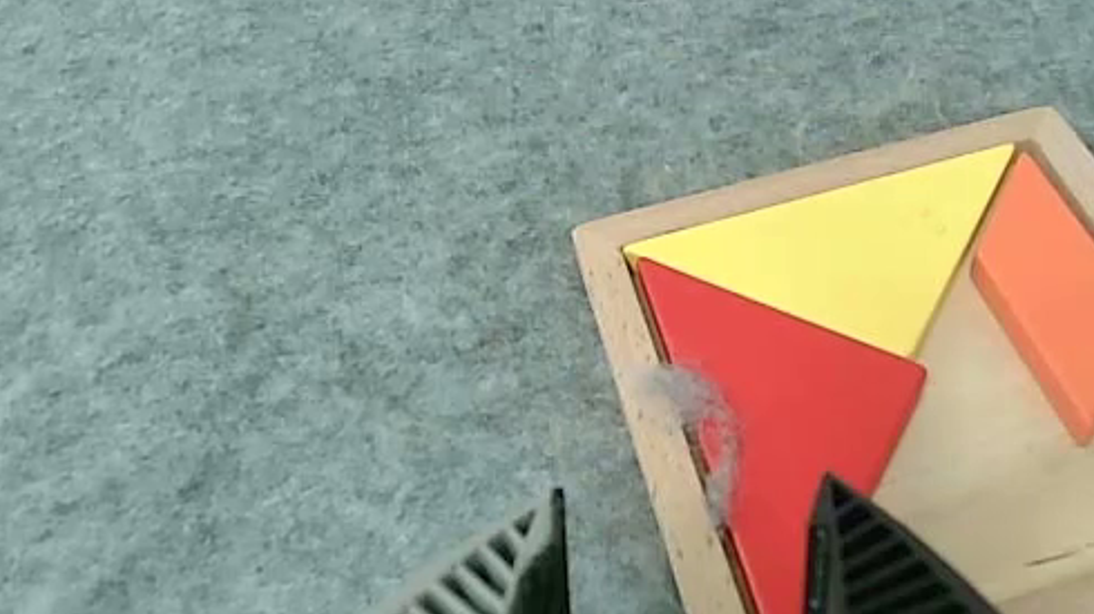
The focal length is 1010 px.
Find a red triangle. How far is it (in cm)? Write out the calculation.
Position in the image: (820, 403)
Edge pixels: (740, 452), (921, 389)
Size in pixels = √((921 − 740)² + (452 − 389)²) = 192 px
True size ≈ 3.9 cm
Depth = focal length × true size / size in pixels = 1010 × 3.9 / 192 = 20.5 cm
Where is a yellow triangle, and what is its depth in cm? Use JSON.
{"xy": [858, 257], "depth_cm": 22.3}
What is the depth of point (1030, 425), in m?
0.204
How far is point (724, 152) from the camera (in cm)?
25.7
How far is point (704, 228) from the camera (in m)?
0.231
